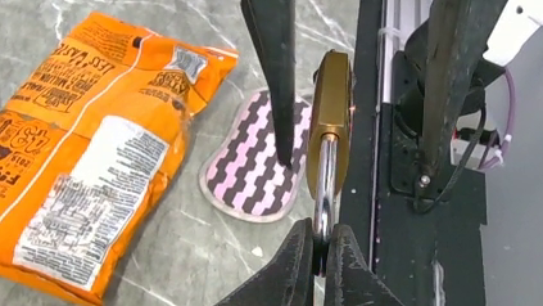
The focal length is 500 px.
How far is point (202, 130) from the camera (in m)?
0.505
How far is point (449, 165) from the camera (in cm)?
55.6
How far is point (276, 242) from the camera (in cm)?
47.0
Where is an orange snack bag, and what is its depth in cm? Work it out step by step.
Location: (45, 201)
Edges: (4, 108), (160, 195)
Apparent size = sqrt((160 - 4)^2 + (195 - 108)^2) = 179 px
Physical size ≈ 15.5 cm
Depth = focal length * physical size / apparent size = 500 * 15.5 / 179 = 43.3 cm
